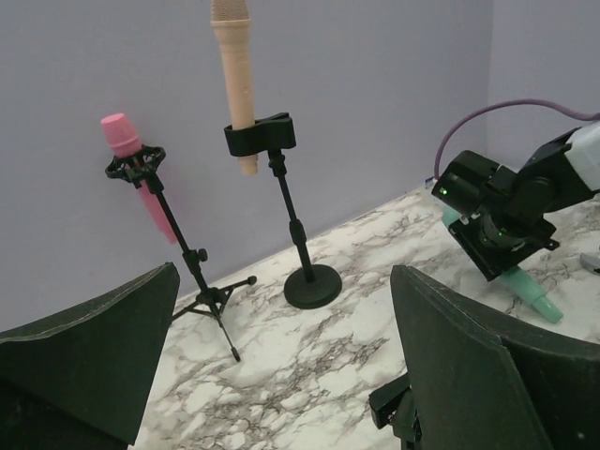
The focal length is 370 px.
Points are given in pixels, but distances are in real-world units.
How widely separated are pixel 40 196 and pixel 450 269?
0.70m

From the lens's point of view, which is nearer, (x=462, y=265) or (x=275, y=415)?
(x=275, y=415)

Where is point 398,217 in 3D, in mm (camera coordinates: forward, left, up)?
(834, -219, 28)

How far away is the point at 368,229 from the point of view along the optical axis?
821 millimetres

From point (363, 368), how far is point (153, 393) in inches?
12.95

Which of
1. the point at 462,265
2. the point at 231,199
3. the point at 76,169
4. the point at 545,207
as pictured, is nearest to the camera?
the point at 545,207

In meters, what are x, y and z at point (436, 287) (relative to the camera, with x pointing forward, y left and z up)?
(0.114, -0.042, -0.018)

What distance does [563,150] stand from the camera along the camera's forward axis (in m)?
0.35

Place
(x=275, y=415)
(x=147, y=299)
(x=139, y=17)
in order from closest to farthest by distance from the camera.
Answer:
(x=147, y=299) → (x=275, y=415) → (x=139, y=17)

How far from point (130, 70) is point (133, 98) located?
0.04 meters

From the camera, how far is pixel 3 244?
0.58 m

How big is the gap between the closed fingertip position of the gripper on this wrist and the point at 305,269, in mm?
521

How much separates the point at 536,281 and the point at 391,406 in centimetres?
41.3

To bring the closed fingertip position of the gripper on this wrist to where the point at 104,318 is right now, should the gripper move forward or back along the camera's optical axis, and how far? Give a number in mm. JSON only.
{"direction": "back", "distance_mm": 55}

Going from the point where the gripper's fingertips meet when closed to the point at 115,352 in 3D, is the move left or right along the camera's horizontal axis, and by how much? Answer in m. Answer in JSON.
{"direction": "left", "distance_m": 0.044}

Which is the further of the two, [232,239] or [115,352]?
[232,239]

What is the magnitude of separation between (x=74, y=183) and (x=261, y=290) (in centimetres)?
37.4

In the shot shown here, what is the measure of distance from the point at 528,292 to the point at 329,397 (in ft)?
1.08

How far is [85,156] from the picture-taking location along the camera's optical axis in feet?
1.92

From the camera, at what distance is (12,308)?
2.068 feet

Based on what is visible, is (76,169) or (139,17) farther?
(76,169)

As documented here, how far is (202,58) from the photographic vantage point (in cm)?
60.4

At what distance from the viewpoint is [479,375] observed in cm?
7.8

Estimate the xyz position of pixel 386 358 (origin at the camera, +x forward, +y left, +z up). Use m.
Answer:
(0.534, -0.123, -0.188)

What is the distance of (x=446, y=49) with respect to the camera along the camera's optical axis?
2.643 feet

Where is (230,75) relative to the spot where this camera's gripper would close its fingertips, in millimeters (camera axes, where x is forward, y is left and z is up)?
(327, 88, 219)

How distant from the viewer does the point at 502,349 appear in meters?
0.07
